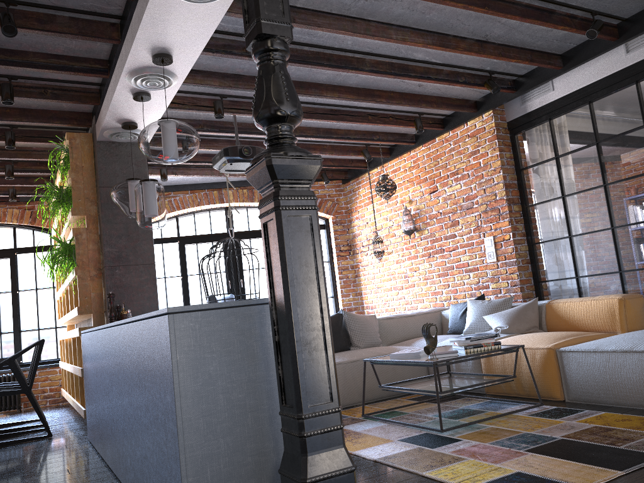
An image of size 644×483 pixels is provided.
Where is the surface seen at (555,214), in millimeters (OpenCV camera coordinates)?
(2187, -291, 5234)

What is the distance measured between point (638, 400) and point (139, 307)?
12.0 feet

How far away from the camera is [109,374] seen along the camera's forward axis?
123 inches

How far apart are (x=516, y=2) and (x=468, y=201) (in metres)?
2.45

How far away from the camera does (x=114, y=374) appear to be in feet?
9.63

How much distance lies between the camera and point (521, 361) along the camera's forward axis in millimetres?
3935

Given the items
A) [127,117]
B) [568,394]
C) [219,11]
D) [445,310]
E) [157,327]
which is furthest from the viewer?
[445,310]

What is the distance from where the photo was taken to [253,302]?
1991 mm

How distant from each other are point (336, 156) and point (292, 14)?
12.1 feet

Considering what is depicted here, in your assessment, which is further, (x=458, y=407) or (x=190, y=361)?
(x=458, y=407)

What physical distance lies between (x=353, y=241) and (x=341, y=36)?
13.8ft

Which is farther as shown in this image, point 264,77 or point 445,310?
point 445,310

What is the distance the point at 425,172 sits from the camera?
257 inches

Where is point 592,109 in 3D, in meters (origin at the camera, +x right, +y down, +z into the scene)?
(2.35, -1.18, 4.86)

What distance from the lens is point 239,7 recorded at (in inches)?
133

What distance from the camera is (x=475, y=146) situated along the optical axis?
581 cm

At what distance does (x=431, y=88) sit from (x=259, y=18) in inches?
146

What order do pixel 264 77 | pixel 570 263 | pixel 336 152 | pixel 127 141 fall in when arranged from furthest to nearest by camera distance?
pixel 336 152
pixel 570 263
pixel 127 141
pixel 264 77

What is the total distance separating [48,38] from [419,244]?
4.45 metres

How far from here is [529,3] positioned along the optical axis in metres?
3.89

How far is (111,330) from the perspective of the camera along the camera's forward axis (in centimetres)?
298

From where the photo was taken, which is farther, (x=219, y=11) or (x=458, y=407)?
(x=458, y=407)

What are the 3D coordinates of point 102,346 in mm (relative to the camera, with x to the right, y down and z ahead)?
(-1312, 607, 3329)
